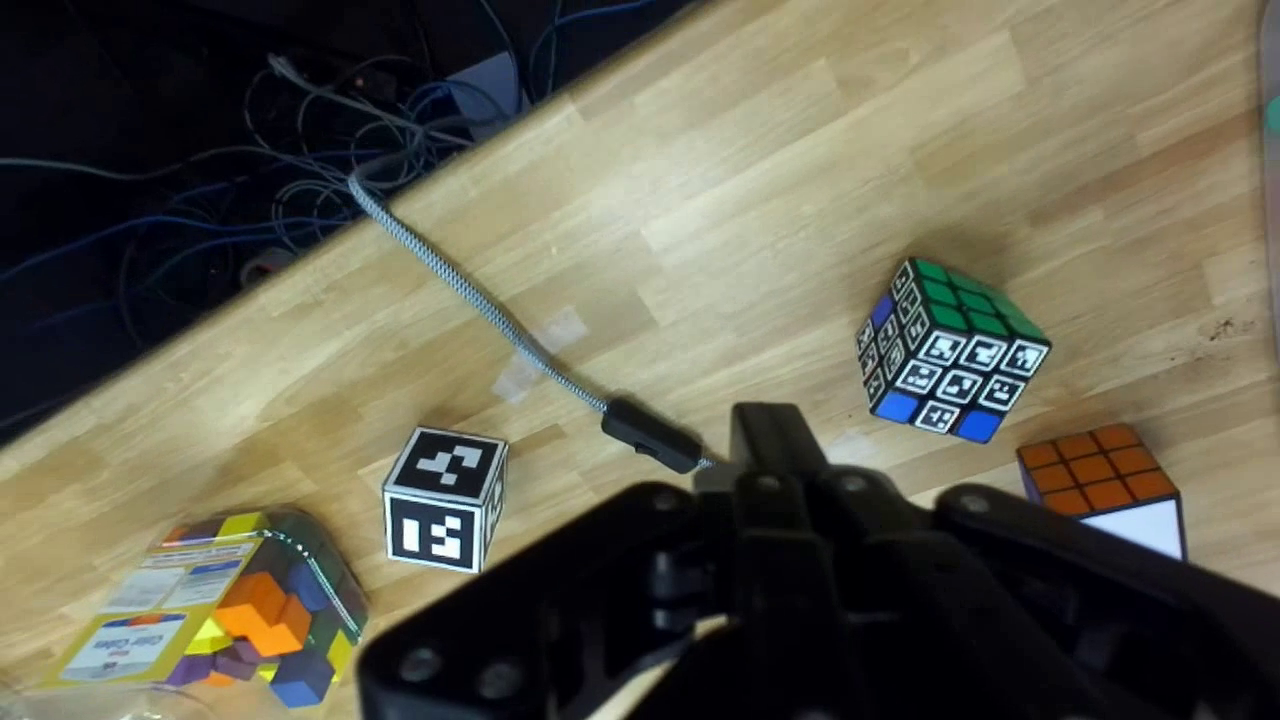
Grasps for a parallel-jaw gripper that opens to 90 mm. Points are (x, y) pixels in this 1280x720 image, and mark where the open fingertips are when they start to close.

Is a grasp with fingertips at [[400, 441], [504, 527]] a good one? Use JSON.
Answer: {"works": true}

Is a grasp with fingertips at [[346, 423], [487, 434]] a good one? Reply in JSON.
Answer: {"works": false, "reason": "misses"}

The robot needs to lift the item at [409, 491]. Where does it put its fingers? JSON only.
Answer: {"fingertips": [[377, 483], [521, 512]]}

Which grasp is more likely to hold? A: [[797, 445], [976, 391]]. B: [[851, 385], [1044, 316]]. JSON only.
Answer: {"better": "B", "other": "finger_hits_object"}

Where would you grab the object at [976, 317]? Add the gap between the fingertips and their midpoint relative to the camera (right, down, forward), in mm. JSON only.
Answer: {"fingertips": [[856, 394], [1034, 295]], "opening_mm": 90, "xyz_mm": [141, -8, 344]}

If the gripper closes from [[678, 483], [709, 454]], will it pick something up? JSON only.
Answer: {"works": false, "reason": "slips"}

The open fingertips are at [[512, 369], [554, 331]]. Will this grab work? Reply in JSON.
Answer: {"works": true}

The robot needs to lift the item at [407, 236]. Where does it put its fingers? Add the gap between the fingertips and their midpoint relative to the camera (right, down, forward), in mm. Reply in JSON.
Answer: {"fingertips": [[527, 375], [558, 341]], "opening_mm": 30, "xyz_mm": [-53, -3, 402]}

